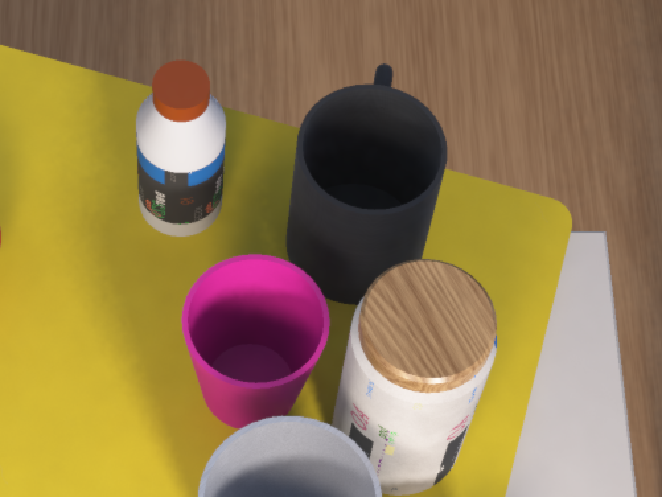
Input: Depth estimate for the jar seen at (415, 372), please. [centimeters] Number only.
Output: 86.5
Input: What's the distance to the cup seen at (254, 336) from the camera position (centimeters)? Number only.
Output: 102.2
Input: What is the depth value of the surface at (235, 210) (centimeters)? Number only.
Output: 107.1
Input: How far away does the mug seen at (364, 169) sit from the point where this was shot (centimeters)? Number only.
Output: 106.5
Input: Where along the depth axis is the surface at (226, 77), counting from the camera (centimeters)? Number only.
Output: 213.0
Input: between the surface at (478, 228) and the surface at (534, 11) which is further from camera
Output: surface at (534, 11)
